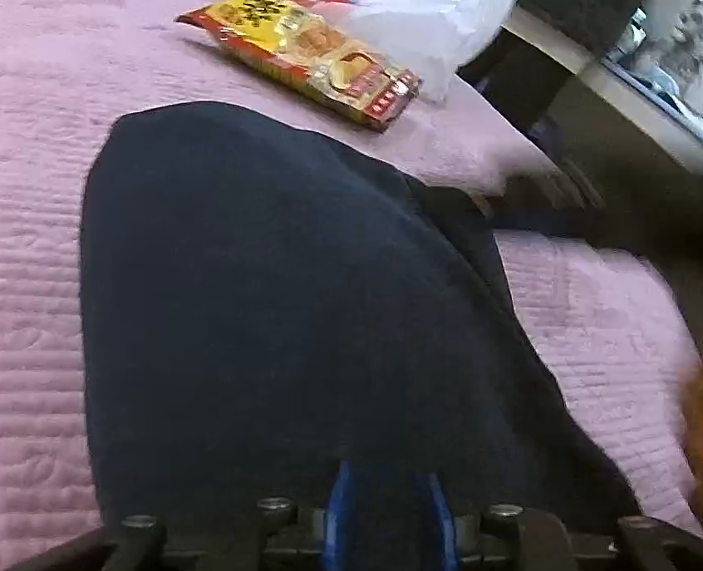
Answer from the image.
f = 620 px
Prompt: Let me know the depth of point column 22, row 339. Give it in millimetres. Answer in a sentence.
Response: Measured from the camera, point column 22, row 339 is 231 mm away.

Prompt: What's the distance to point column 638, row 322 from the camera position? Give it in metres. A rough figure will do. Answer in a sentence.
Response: The distance between the lens and point column 638, row 322 is 0.59 m.

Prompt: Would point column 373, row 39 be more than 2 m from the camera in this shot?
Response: no

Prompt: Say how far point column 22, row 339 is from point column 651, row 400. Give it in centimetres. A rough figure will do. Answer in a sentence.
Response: The 3D distance between point column 22, row 339 and point column 651, row 400 comes to 45 cm.

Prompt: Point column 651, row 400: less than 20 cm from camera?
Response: no

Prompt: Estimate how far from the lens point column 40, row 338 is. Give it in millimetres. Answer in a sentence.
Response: In this image, the depth of point column 40, row 338 is roughly 237 mm.

